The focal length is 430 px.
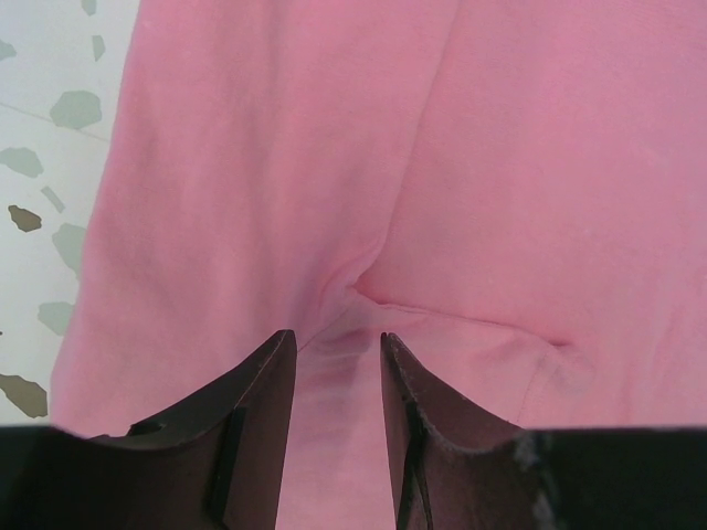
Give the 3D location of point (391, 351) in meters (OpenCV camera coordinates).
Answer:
(0.009, 0.023, 0.120)

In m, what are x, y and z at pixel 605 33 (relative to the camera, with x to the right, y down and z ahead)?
(0.092, -0.088, 0.160)

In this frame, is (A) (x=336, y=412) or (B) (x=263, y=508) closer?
(B) (x=263, y=508)

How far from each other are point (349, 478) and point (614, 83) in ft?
0.646

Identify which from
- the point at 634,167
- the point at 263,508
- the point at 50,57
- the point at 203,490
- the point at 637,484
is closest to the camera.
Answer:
the point at 637,484

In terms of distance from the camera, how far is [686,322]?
186mm

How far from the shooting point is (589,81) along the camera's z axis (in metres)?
0.163

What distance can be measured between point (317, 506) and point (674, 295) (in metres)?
0.182

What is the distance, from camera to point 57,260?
165mm

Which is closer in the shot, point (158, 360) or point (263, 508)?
point (263, 508)

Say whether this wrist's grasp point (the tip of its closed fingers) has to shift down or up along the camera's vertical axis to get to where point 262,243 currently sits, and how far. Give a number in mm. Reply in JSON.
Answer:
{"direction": "up", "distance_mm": 34}

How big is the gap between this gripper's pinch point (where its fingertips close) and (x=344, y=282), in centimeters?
3.2

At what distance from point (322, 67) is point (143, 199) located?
8.3cm

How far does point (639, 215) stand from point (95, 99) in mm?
215

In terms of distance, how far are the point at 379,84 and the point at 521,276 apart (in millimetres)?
95

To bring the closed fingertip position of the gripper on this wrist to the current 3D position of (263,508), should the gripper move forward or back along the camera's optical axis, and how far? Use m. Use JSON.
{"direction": "back", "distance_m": 0.053}

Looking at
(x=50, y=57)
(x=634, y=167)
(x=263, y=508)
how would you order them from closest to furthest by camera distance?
(x=263, y=508), (x=50, y=57), (x=634, y=167)

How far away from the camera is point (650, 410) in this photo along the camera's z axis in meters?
0.194

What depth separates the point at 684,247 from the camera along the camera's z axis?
179mm

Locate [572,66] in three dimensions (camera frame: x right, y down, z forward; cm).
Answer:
(8.0, -7.7, 16.2)

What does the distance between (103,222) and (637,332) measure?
0.225m

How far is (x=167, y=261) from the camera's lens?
16.7 cm

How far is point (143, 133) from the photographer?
0.513 feet

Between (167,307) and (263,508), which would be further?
(167,307)

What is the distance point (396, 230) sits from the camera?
17.0 cm

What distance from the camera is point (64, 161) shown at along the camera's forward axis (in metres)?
0.158

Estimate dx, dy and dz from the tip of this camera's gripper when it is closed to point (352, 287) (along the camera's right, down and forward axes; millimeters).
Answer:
(5, -17, 26)
